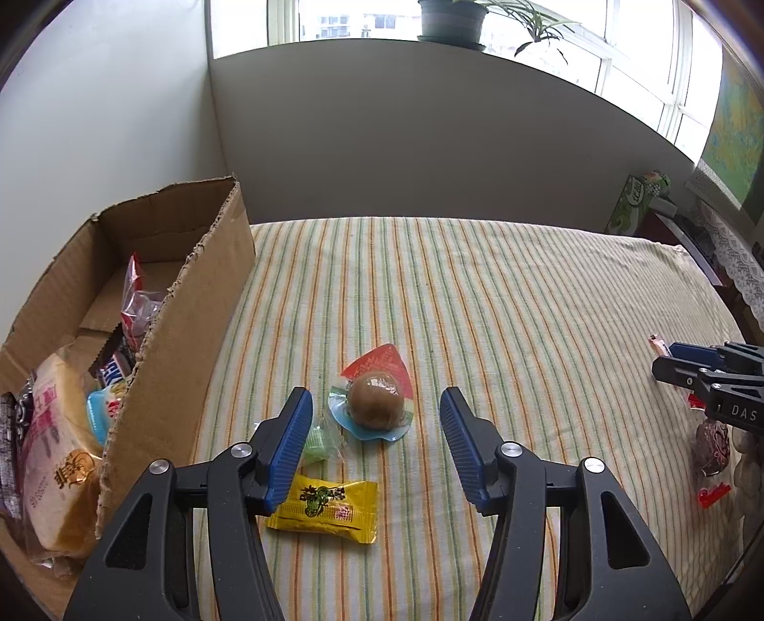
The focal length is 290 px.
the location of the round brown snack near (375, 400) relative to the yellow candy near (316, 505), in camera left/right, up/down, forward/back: 2.3 centimeters right, 3.9 centimeters up and 2.4 centimeters forward
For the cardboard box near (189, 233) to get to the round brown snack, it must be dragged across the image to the right.
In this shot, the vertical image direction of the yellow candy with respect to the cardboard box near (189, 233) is down.
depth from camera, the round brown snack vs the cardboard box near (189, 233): closer
